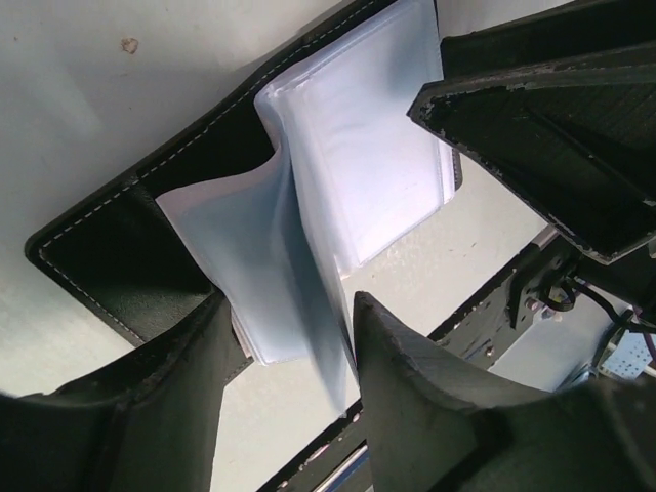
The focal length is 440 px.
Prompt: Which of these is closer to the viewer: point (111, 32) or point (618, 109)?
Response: Point (111, 32)

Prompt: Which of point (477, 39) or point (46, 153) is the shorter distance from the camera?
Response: Point (46, 153)

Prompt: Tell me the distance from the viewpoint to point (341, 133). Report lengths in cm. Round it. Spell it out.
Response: Fifteen centimetres

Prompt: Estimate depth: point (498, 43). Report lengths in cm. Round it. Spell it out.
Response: Sixteen centimetres

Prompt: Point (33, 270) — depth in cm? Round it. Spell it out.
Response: Twelve centimetres

